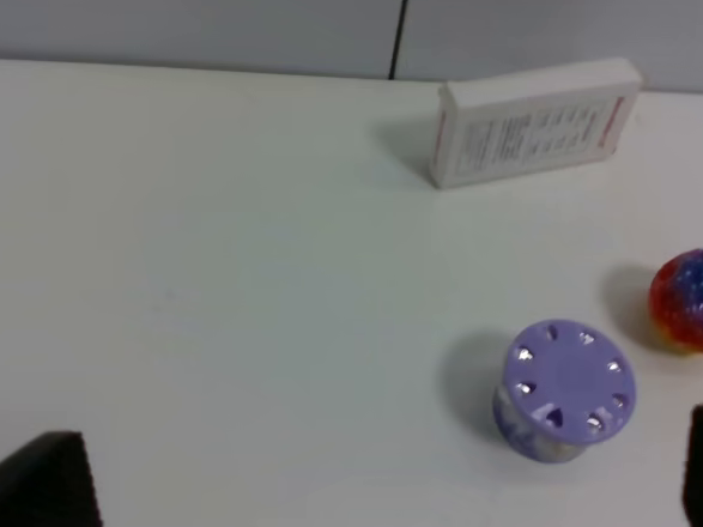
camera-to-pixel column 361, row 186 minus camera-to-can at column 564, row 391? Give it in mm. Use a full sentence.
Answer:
With the can at column 564, row 391 set to zero depth, pixel column 361, row 186 sits at 141 millimetres.
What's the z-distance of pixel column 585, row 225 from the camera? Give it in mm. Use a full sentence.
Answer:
The estimated depth of pixel column 585, row 225 from the camera is 539 millimetres.
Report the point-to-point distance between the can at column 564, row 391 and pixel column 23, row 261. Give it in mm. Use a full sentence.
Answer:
The can at column 564, row 391 and pixel column 23, row 261 sit about 336 millimetres from each other.
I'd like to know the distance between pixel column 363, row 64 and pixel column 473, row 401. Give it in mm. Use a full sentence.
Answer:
Taking depth into account, pixel column 363, row 64 and pixel column 473, row 401 are 303 millimetres apart.
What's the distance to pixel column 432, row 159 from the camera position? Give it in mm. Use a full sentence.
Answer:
The camera sees pixel column 432, row 159 at a depth of 536 millimetres.
